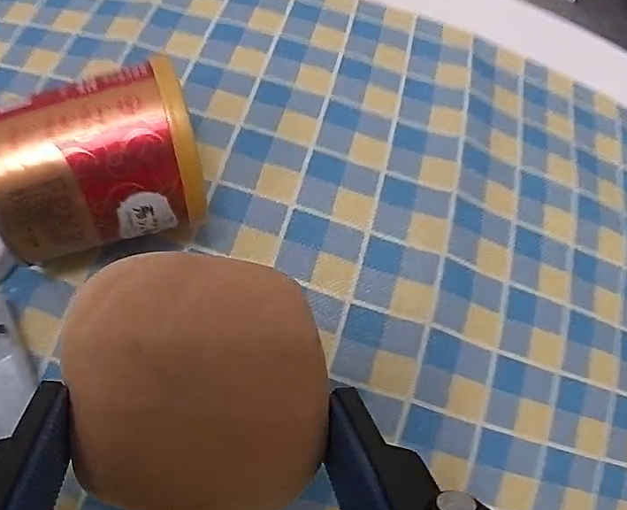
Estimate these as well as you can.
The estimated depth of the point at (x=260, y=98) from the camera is 21.0 centimeters.
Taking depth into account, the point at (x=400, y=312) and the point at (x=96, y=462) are 11.4 centimeters apart.
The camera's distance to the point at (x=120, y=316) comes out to 11.0 centimeters.
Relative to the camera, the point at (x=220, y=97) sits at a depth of 20.8 centimeters.
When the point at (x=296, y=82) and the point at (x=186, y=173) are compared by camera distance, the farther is the point at (x=296, y=82).
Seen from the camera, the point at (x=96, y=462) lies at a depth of 10.2 centimeters.
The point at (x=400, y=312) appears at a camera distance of 18.5 centimeters.
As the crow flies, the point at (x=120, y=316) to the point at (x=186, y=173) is 5.0 centimeters.
